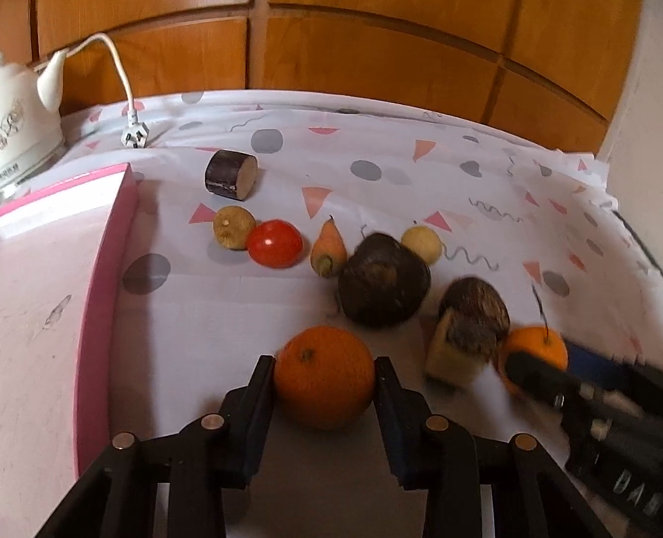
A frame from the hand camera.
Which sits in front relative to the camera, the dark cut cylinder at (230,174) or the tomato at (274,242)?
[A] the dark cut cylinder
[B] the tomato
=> B
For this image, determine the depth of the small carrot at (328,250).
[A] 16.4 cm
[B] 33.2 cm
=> A
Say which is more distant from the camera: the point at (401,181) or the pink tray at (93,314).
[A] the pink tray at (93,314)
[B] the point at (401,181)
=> B
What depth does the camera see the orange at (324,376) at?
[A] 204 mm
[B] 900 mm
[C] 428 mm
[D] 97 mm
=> D
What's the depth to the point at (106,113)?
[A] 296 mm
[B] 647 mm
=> A
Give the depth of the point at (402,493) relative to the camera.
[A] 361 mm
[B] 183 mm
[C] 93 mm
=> C
